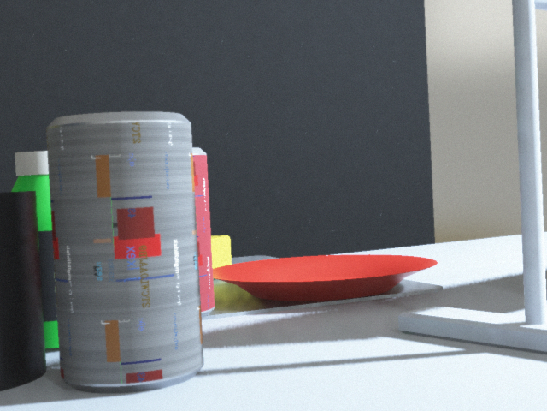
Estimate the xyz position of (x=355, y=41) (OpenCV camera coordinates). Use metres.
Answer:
(0.134, -0.269, 1.388)

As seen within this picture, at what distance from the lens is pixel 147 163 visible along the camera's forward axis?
368 mm

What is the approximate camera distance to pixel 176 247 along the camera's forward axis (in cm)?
37.8

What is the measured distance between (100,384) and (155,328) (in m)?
0.03

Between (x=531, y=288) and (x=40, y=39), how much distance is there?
0.89m

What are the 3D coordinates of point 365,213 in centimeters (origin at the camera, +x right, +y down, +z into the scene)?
(15.2, 1.3, 139.9)

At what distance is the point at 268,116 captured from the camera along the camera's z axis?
131.1 centimetres

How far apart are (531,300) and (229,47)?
0.93 meters

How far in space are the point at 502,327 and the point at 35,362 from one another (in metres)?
0.23

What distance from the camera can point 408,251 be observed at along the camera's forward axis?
3.151 feet

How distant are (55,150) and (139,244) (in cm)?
5.7

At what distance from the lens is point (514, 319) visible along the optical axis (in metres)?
0.43

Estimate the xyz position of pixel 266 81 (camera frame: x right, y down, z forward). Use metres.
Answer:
(-0.011, -0.191, 1.309)

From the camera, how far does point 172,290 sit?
376 millimetres

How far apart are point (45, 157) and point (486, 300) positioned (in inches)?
11.97

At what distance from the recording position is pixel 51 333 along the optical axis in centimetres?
47.3

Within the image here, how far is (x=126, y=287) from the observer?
0.37 m

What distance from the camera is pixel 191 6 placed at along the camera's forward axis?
1248 mm

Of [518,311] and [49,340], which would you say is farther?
[518,311]
